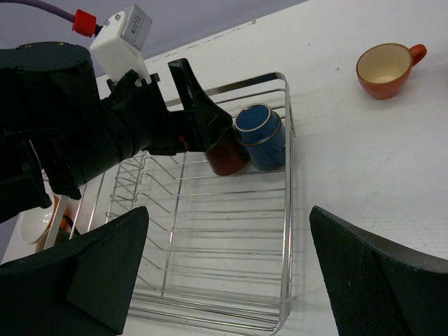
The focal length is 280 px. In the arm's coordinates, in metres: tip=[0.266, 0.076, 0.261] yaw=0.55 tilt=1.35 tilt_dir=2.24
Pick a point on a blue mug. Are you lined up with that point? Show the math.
Blue mug: at (260, 129)
Going straight down, the gripper lands at: (321, 260)
Error right in the picture ≈ -0.031 m
Error up in the picture ≈ 0.146 m
Picture right, in the arm's axes = (cos(yaw), sin(yaw)) = (cos(0.55), sin(0.55)) = (0.853, 0.523)
Picture up, in the arm's axes = (-sin(yaw), cos(yaw)) = (-0.523, 0.853)
Move = error right × picture right + error up × picture up = -0.031 × (0.853, 0.523) + 0.146 × (-0.523, 0.853) = (-0.103, 0.108) m
Target = tip + move = (0.266, 0.076) + (-0.103, 0.108) = (0.163, 0.184) m
Length of the move = √((-0.103)² + 0.108²) = 0.149 m
Lined up (within 0.02 m)? 0.149 ≥ 0.02, so no
